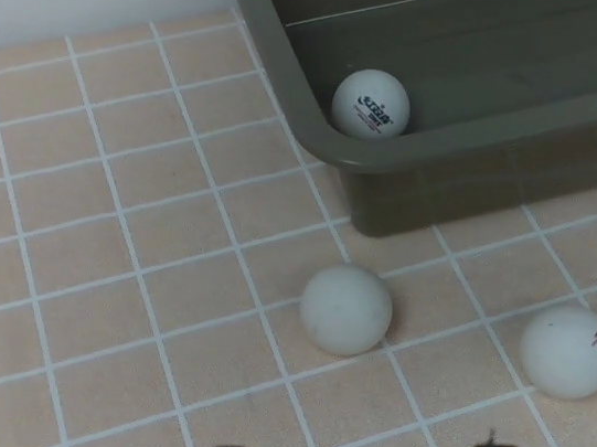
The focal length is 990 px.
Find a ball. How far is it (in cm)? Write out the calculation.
Position in the image: (568, 338)
Edges: (568, 304), (568, 398)
Apparent size = 398 − 304 = 94 px
True size ≈ 3.9 cm
Depth = focal length × true size / apparent size = 990 × 3.9 / 94 = 41.1 cm
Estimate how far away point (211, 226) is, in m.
0.486
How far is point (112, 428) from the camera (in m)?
0.417
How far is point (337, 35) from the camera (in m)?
0.572
